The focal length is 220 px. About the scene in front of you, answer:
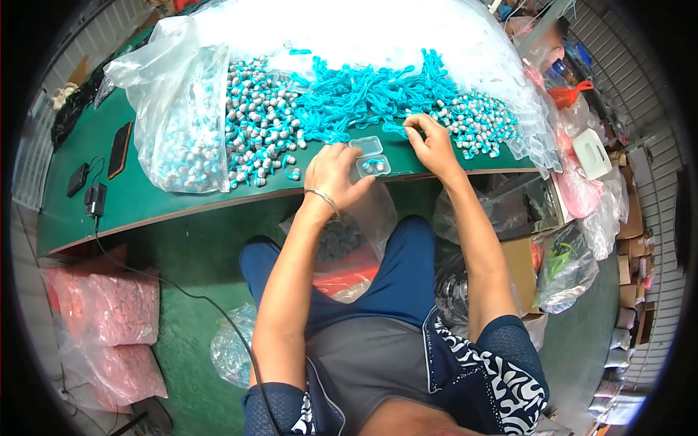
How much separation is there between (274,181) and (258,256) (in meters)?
0.246

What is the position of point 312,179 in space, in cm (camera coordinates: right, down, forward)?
(-6.0, -6.4, 32.6)

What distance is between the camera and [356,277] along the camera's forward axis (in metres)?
0.574

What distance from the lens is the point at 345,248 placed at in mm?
962

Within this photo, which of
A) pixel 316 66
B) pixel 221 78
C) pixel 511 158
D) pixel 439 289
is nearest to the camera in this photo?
pixel 221 78

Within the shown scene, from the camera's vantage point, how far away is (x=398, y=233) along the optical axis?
593mm

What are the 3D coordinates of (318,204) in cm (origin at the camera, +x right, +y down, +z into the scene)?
(-4.8, -2.5, 31.1)

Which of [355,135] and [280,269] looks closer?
[280,269]

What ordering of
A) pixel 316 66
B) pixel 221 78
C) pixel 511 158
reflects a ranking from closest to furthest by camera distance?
pixel 221 78, pixel 316 66, pixel 511 158

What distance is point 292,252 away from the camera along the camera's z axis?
30.0 cm

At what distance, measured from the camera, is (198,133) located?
26.2cm

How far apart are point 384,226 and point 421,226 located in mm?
107

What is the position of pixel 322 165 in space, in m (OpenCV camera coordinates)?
(-0.045, -0.084, 0.320)

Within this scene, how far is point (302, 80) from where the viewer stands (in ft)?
1.159

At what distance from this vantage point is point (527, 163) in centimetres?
44.9

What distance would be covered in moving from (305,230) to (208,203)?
0.623 ft

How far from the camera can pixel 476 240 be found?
12.87 inches

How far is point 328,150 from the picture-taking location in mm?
334

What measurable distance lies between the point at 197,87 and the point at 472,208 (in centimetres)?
49.5

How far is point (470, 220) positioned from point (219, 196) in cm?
41.8

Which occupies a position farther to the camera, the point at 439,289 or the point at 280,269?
the point at 439,289

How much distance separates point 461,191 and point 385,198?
305mm

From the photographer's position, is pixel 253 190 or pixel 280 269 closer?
pixel 280 269
